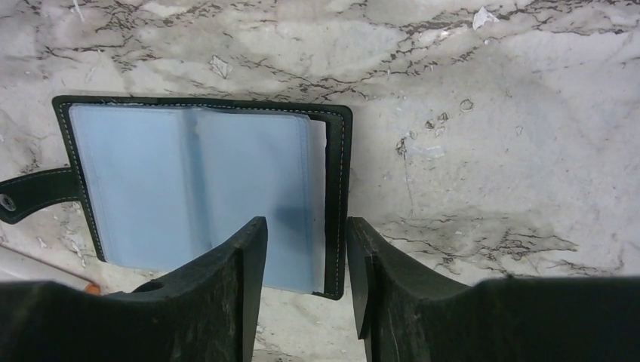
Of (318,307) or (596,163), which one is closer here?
(596,163)

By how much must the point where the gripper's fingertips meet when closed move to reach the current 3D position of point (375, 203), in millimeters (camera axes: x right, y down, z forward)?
(36, -7, 29)

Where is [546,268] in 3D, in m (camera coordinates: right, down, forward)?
(0.125, 0.048, 0.181)

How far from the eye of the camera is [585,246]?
0.17 metres

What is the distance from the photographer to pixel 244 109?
0.16 meters

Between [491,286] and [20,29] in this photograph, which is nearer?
[491,286]

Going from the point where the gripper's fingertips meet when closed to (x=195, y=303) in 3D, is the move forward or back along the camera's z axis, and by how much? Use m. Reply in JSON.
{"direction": "back", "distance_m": 0.087}

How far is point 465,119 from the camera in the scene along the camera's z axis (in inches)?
6.21

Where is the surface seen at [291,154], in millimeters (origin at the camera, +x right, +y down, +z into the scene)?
(-15, -13, 156)

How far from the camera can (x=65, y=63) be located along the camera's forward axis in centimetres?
16.9

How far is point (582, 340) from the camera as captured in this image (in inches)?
1.18

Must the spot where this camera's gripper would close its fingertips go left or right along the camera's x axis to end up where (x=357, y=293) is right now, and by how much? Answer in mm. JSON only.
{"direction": "right", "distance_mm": 20}

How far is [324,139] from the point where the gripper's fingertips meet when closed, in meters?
0.04

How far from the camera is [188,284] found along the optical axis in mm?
73

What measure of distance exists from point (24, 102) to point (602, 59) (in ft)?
0.96

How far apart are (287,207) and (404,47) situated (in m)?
0.09

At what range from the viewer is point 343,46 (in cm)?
15.2

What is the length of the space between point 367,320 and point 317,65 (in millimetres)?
116

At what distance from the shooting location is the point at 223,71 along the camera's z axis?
0.16m

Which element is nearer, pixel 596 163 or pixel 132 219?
pixel 596 163

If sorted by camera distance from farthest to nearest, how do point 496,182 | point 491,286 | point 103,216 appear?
point 103,216 > point 496,182 > point 491,286

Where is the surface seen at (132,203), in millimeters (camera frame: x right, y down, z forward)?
(-106, 11, 181)

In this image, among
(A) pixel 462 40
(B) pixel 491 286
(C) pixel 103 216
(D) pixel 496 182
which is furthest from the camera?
(C) pixel 103 216

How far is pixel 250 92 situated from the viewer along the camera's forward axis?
0.539 feet

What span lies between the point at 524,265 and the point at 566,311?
0.582 ft

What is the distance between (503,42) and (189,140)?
155 millimetres
